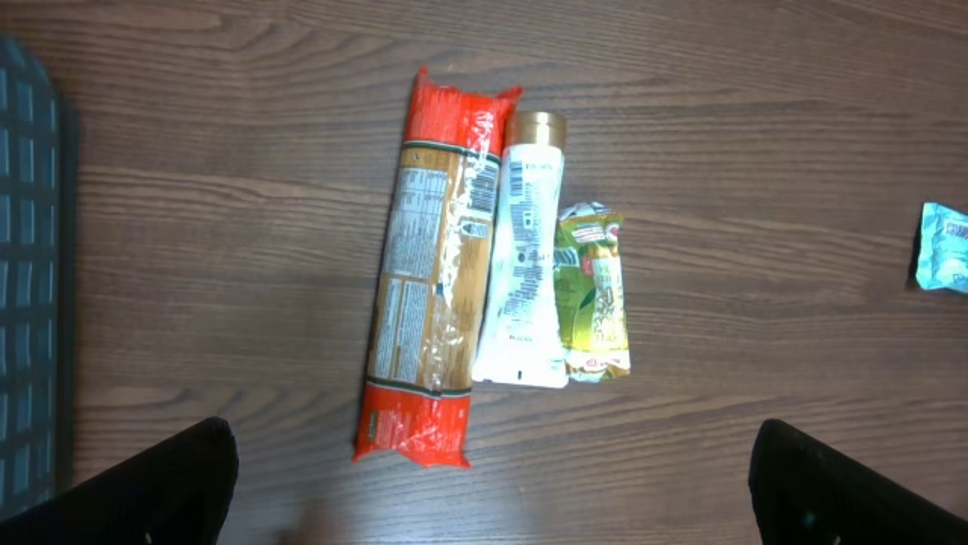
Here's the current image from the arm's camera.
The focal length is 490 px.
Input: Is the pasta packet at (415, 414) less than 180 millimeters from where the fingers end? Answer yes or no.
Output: No
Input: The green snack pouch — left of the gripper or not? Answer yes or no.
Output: No
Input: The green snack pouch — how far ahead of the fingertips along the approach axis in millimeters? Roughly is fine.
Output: Roughly 258 millimeters
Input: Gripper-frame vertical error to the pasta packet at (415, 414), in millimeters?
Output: Down 178 millimeters
